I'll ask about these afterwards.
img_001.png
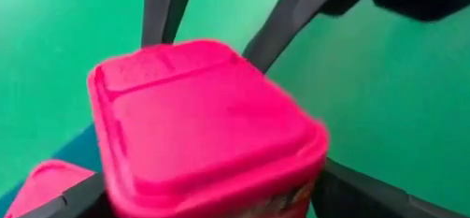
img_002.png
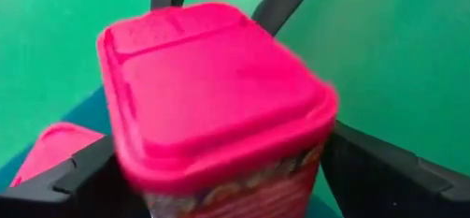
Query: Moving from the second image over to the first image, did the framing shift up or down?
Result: up
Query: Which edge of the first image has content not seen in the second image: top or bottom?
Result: top
